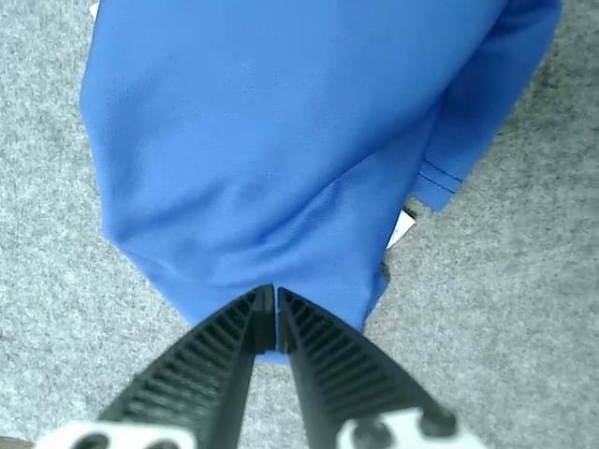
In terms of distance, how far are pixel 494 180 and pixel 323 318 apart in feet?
0.48

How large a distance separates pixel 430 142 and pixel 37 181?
24.5 cm

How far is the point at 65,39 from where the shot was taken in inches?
9.94

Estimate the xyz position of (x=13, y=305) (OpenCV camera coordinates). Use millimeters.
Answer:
(-202, 57, 301)

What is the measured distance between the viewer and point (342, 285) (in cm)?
21.9

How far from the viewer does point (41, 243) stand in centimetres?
28.5

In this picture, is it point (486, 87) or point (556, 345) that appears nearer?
point (486, 87)

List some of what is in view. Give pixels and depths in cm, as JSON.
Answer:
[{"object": "blue shirt", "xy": [282, 140], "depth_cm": 18.6}]

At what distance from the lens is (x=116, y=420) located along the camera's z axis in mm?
81

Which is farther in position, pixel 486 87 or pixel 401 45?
pixel 486 87

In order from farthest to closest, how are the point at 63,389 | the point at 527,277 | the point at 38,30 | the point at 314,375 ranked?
the point at 63,389 > the point at 38,30 > the point at 527,277 > the point at 314,375

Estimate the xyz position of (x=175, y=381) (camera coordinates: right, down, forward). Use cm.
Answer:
(-2.6, 3.4, 9.1)

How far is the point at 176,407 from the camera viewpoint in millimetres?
84

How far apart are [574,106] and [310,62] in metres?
0.13

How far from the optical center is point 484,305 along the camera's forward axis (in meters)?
0.23

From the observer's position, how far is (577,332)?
8.71 inches

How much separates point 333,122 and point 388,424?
0.13 metres

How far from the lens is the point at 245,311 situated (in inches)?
4.88
